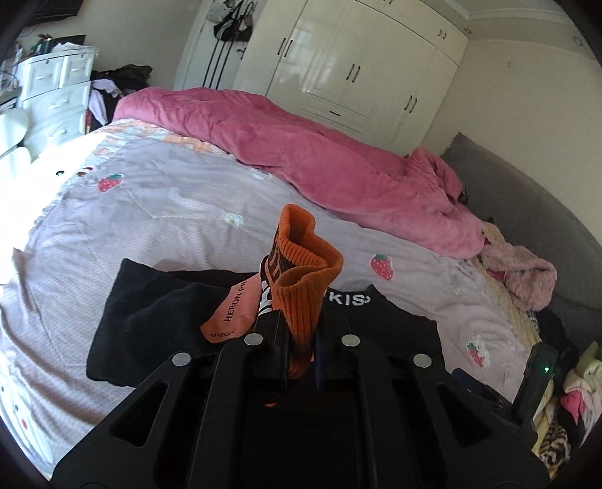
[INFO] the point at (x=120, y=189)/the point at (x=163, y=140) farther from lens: The point at (x=163, y=140).
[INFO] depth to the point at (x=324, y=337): 7.9 cm.
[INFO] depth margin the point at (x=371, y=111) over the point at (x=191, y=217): 195.1 cm.
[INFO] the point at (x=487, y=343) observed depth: 39.1 cm.
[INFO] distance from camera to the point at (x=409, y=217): 55.0 cm.
